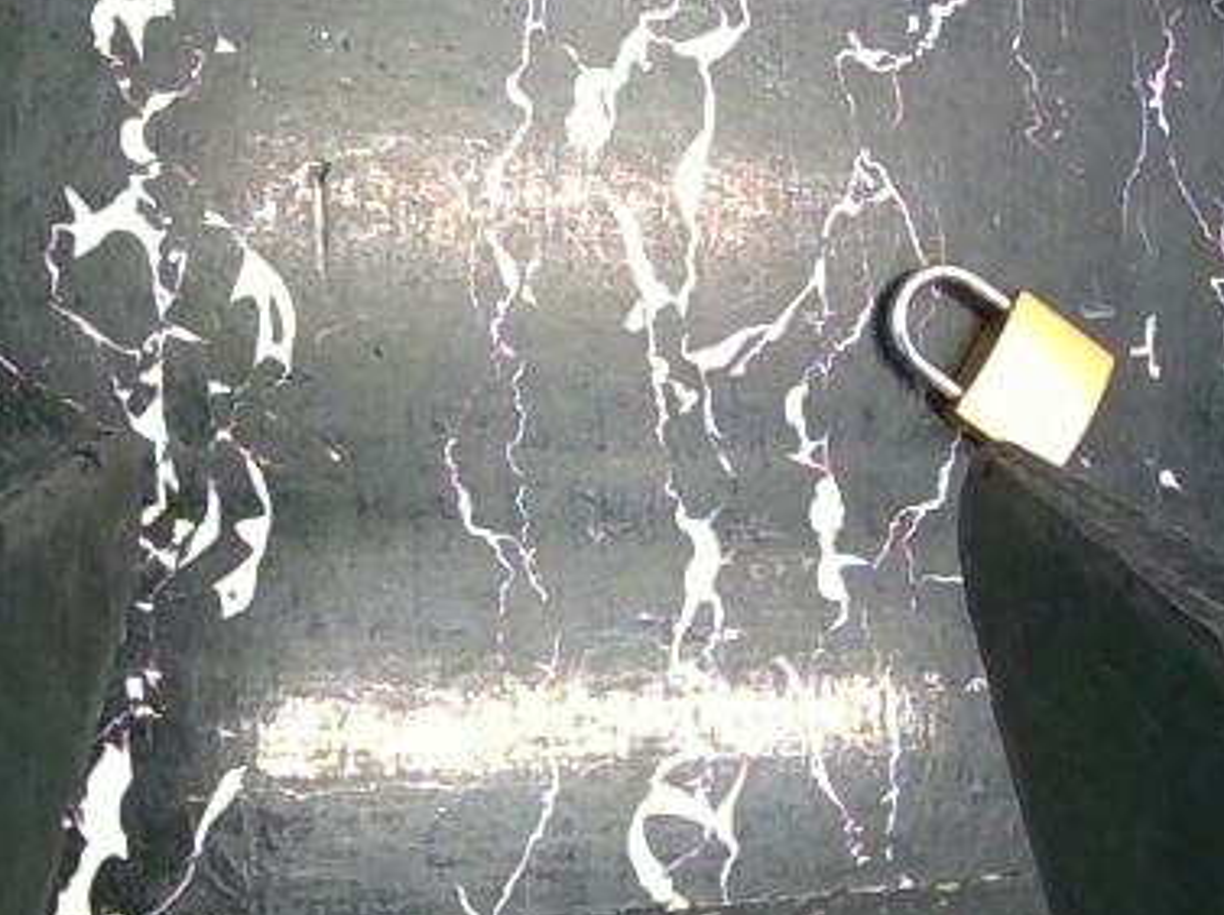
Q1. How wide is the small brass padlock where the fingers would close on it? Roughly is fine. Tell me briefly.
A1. 0.04 m

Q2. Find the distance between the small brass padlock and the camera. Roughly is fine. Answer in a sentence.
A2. It's roughly 0.34 m from the lens.

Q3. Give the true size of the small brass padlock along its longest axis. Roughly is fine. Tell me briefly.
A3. Looks like 0.06 m.

